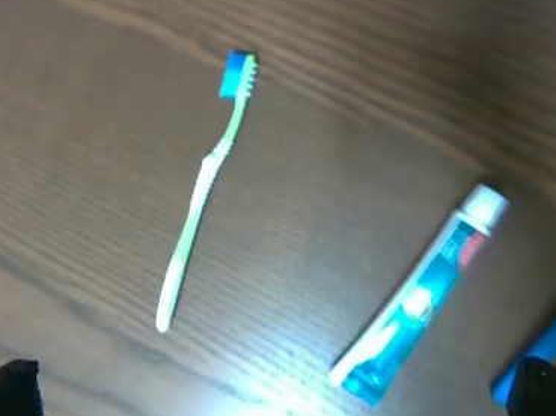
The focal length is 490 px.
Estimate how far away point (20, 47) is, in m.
0.35
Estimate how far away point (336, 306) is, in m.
0.30
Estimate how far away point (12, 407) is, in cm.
8.9
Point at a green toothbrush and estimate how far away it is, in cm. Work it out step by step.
Location: (240, 68)
Edges: (165, 332), (246, 52)
Span in the image = √((246 − 165)² + (332 − 52)²) = 291 px
True span ≈ 19.0 cm
Depth = focal length × true span / span in the image = 490 × 19.0 / 291 = 32.0 cm
